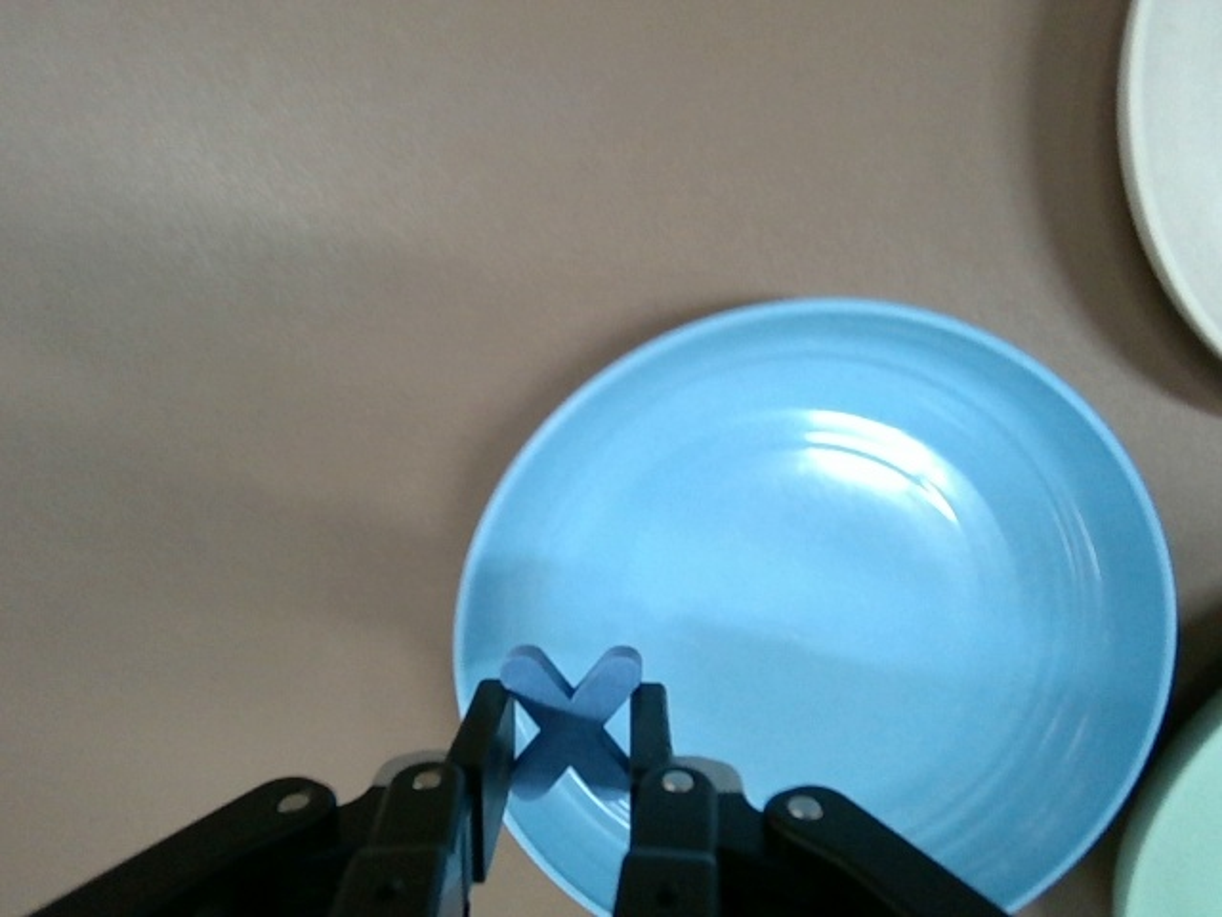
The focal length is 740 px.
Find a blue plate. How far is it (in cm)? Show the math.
Pixel: (875, 545)
Edge pixels: (528, 447), (1168, 683)
Size in pixels = √((1168 − 528)² + (683 − 447)²) = 682 px
True size ≈ 19.2 cm
Depth = focal length × true size ÷ size in pixels = 740 × 19.2 ÷ 682 = 20.8 cm
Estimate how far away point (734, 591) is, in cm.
22.6
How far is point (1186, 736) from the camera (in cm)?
22.2
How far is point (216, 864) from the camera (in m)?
0.10
